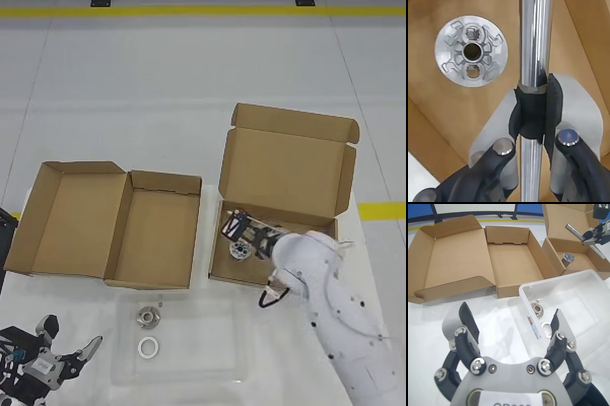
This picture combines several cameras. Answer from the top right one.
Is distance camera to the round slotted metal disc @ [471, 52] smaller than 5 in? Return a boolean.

False

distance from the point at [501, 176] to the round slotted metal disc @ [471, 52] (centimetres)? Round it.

~12 cm.

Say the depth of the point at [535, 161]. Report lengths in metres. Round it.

~0.13 m.

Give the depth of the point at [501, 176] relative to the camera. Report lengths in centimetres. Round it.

~8 cm.

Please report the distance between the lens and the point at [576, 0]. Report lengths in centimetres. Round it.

~20 cm.

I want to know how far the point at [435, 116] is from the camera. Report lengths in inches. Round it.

~10 in.

